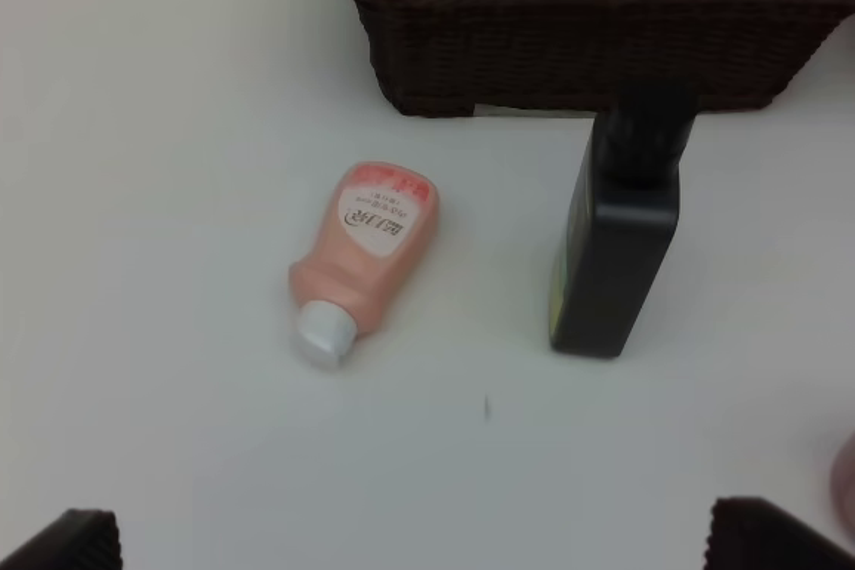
How should I move, left or right, to get my gripper in line with the dark basket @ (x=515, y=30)?
Answer:
right
how much further forward from fingertips to the dark basket
(in m) Leave out the unit.
Answer:
0.385
